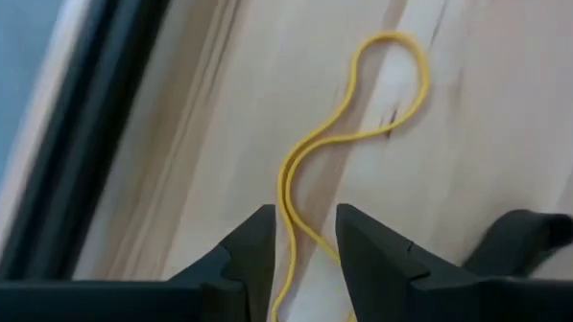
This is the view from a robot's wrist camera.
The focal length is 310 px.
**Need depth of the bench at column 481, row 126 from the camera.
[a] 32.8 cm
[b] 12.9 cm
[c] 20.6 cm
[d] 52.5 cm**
b

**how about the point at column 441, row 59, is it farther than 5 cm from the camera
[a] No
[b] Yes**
b

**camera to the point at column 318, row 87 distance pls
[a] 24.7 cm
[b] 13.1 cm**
b

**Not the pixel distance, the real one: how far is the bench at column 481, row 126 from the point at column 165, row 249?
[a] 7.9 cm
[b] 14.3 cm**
b

